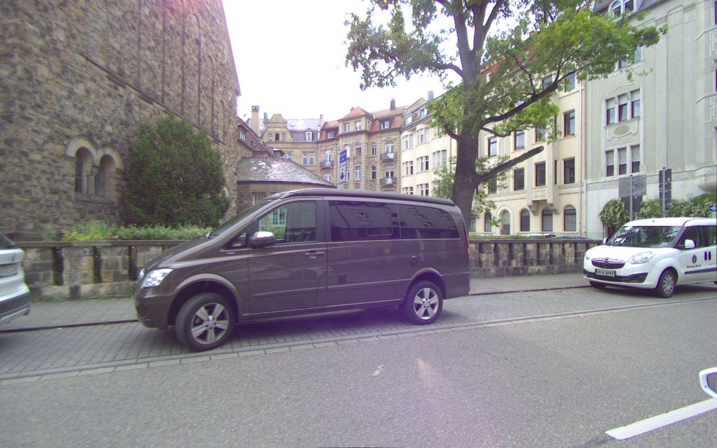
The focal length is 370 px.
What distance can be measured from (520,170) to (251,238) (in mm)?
36661

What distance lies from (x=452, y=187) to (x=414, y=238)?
11488 millimetres

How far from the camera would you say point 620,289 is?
365 inches

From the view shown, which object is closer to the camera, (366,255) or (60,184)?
(366,255)

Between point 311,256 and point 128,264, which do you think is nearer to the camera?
point 311,256

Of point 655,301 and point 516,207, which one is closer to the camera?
point 655,301

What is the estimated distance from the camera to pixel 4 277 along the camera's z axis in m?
4.35

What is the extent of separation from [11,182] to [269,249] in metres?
9.27

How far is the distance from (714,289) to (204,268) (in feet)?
39.0

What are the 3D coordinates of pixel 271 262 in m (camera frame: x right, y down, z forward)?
(-1.15, 0.44, 4.70)

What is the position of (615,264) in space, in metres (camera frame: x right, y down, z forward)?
(6.14, 0.89, 8.89)

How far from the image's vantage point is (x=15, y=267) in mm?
4698

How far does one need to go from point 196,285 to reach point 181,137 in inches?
446

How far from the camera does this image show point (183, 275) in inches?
168

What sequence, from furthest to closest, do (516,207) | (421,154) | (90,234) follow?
(421,154)
(516,207)
(90,234)

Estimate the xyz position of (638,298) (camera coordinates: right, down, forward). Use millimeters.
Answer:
(6085, 1517, 8071)

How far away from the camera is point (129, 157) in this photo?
44.6ft

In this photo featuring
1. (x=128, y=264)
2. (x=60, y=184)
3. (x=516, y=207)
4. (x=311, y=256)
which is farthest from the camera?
(x=516, y=207)

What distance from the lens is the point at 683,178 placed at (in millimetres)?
22278

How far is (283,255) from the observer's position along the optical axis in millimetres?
4745

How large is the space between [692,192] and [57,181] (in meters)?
30.7

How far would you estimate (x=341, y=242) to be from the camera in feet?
16.9

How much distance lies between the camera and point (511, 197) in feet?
113
